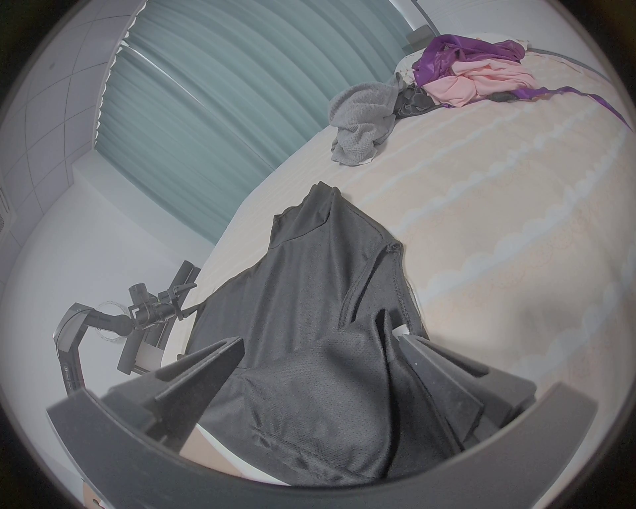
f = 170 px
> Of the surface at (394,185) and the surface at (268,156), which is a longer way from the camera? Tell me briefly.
The surface at (268,156) is further away.
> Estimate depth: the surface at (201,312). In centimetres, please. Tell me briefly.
About 44.7 centimeters.
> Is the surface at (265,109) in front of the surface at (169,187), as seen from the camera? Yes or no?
yes
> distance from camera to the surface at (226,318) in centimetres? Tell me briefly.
Somewhere near 30.0 centimeters.
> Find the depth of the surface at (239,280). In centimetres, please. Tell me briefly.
Somewhere near 35.2 centimeters.
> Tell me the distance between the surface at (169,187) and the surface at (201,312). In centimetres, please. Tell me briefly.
About 224.1 centimeters apart.
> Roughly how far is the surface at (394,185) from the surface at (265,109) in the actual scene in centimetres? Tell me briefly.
About 155.4 centimeters, straight-line.
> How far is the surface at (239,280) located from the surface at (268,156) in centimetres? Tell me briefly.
Somewhere around 150.5 centimeters.
